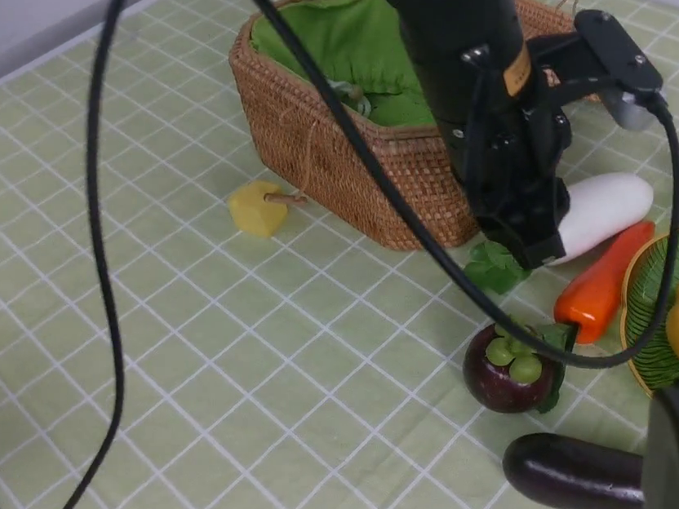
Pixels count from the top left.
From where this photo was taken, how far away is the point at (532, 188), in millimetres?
402 mm.
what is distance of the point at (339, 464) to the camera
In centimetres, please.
51.2 cm.
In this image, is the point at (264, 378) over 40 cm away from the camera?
Yes.
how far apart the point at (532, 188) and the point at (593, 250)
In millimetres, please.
225 mm.
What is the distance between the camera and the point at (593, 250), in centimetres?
59.8 cm.
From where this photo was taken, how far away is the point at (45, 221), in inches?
29.5 in.
